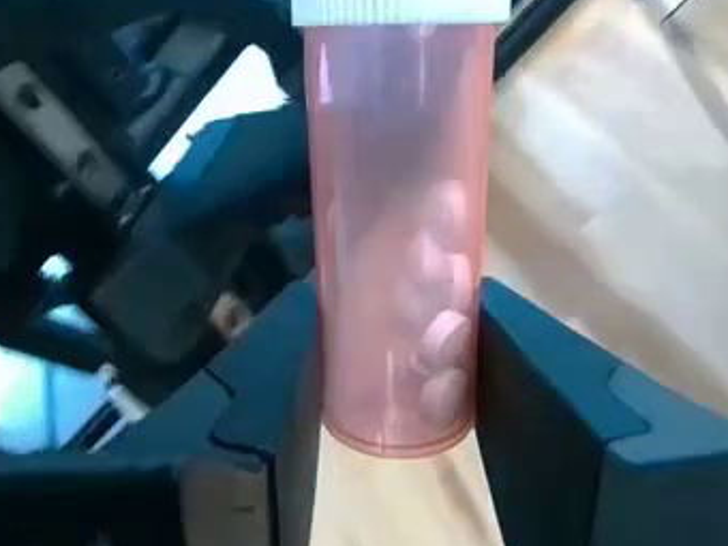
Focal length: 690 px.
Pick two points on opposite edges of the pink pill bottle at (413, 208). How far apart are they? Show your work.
Physical size ≈ 2.3 cm
Edge pixels: (313, 208), (484, 208)
Size in the image = 484 - 313 = 171 px
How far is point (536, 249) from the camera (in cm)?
52.3
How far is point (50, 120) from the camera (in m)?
0.15
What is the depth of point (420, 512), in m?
0.49
